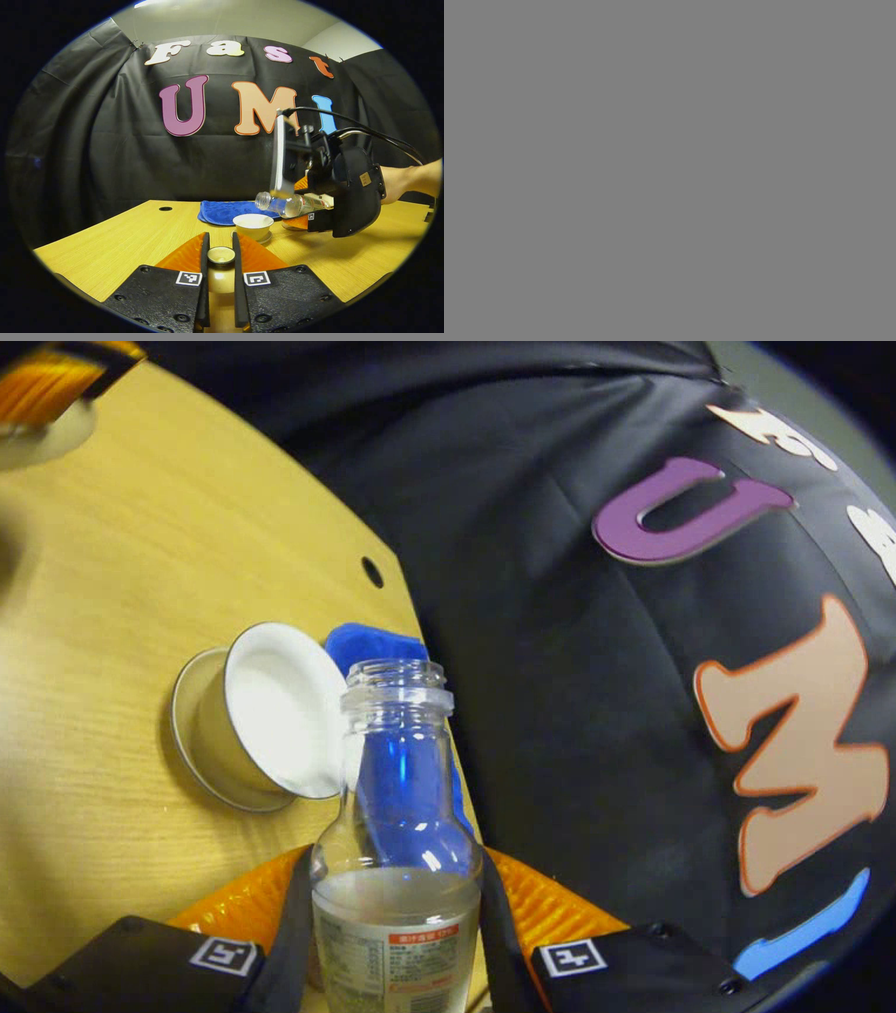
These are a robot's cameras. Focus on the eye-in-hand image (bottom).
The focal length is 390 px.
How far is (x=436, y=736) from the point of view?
0.116 m

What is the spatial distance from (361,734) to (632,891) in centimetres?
46.7

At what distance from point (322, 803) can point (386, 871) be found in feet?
0.620

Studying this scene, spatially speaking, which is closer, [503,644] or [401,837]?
[401,837]

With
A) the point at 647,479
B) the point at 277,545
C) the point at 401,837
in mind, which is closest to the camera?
the point at 401,837

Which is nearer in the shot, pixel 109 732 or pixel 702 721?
pixel 109 732

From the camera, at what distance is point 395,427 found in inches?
21.74

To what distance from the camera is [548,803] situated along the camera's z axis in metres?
0.465

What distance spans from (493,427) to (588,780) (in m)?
0.717

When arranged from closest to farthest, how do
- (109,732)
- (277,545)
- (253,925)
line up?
(253,925)
(109,732)
(277,545)

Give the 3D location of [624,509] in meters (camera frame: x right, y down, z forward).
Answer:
(0.302, -0.316, 0.515)

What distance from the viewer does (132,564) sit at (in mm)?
172

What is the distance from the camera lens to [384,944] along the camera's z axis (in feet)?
0.267

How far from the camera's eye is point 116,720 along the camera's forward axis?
0.136 meters

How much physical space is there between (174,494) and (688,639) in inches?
23.54

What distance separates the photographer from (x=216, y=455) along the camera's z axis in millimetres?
281

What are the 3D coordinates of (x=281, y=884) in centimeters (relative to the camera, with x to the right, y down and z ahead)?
(-5.3, 7.8, 9.6)

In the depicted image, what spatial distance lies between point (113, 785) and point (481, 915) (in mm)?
179

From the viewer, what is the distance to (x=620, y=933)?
63 millimetres

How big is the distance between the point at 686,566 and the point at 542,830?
18.70 inches

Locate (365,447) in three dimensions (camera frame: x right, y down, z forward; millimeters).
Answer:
(-144, -510, 587)

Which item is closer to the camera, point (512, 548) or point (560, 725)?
point (560, 725)

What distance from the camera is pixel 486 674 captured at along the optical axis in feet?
1.865
